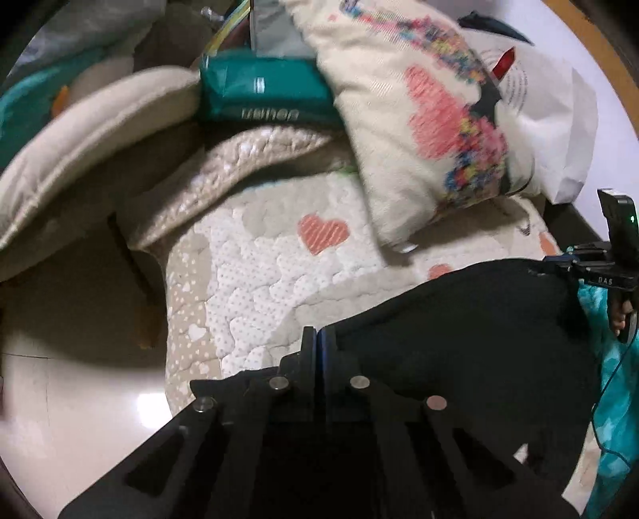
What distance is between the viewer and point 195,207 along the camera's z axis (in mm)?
191

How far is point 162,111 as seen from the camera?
150mm

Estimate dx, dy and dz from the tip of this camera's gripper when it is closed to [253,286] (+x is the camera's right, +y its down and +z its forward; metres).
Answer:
(-0.046, -0.023, 0.038)

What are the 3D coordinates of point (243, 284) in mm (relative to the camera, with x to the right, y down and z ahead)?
(-54, 11, 168)

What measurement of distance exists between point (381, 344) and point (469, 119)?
0.207 meters

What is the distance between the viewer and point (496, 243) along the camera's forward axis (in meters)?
0.270

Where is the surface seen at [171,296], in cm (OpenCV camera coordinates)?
(-12.0, 2.3, 17.4)

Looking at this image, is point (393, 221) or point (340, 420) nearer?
point (340, 420)

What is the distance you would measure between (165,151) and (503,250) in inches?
16.46

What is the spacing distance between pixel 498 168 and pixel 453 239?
0.317 ft

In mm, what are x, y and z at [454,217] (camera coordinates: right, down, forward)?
(165, -62, 262)

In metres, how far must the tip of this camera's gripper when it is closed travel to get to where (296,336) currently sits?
0.026

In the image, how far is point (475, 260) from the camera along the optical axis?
237 millimetres

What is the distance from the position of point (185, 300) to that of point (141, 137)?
0.148 metres

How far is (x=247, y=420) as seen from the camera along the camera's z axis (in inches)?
2.34

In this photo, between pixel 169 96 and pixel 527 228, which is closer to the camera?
pixel 169 96

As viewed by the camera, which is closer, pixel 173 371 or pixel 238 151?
pixel 173 371

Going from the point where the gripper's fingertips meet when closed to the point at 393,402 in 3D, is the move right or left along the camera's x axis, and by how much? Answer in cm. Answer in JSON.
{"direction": "right", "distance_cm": 2.4}

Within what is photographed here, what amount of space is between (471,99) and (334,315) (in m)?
0.240

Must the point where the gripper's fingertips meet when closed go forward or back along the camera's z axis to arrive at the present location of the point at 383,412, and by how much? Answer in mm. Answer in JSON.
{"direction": "back", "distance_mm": 67}

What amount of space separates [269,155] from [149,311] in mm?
368

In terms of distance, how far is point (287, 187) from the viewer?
23.3cm

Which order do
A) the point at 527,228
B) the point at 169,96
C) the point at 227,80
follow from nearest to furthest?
the point at 169,96 → the point at 227,80 → the point at 527,228

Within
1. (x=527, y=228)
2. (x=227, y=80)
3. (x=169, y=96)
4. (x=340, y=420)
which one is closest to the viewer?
(x=340, y=420)

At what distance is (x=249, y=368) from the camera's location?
139 mm

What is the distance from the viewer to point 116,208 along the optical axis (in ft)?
0.549

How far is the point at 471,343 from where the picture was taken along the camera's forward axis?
0.499 ft
